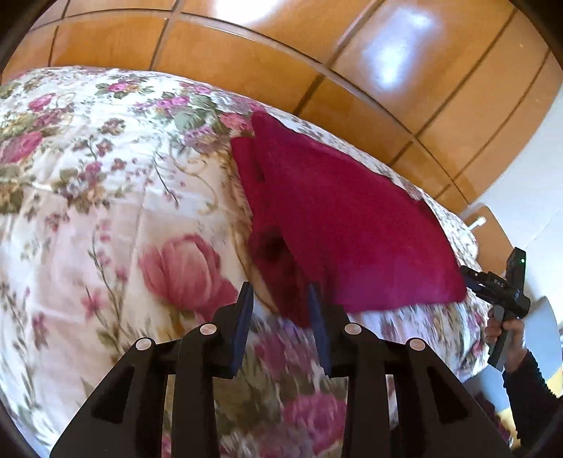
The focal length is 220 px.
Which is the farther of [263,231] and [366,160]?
[366,160]

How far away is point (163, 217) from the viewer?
14.3 cm

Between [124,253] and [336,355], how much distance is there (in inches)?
5.10

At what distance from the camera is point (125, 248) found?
0.367ft

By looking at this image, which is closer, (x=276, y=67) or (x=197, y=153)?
(x=197, y=153)

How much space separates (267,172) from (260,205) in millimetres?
35

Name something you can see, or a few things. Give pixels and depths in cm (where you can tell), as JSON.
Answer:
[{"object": "crimson garment", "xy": [345, 218]}, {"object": "floral bedspread", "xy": [106, 211], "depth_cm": 11.7}]

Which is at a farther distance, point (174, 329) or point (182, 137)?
point (182, 137)

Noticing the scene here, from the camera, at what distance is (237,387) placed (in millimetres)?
98

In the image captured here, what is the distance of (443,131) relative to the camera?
1.808ft

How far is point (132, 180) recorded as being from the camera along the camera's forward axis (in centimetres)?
14.7

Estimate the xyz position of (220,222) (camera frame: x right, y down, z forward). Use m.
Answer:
(-0.049, -0.011, 0.168)

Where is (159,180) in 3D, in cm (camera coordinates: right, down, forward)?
(-10.5, -4.8, 16.2)

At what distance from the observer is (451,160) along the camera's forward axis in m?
0.661

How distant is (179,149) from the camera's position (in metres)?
0.199

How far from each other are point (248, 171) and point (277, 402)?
0.204m

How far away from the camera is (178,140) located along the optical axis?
207mm

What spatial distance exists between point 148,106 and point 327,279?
0.991 feet
